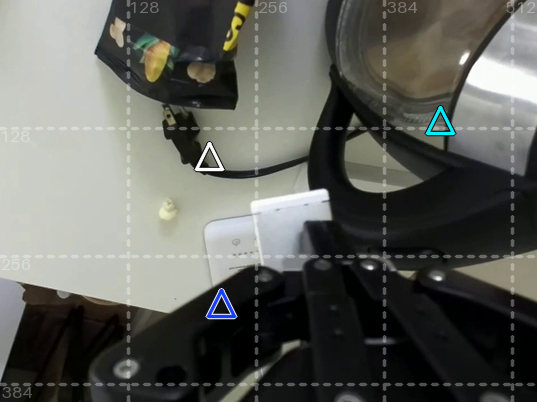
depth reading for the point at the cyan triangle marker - 21.1 centimeters
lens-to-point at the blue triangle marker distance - 10.6 centimeters
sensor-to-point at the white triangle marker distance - 36.8 centimeters
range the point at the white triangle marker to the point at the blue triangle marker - 27.3 centimeters
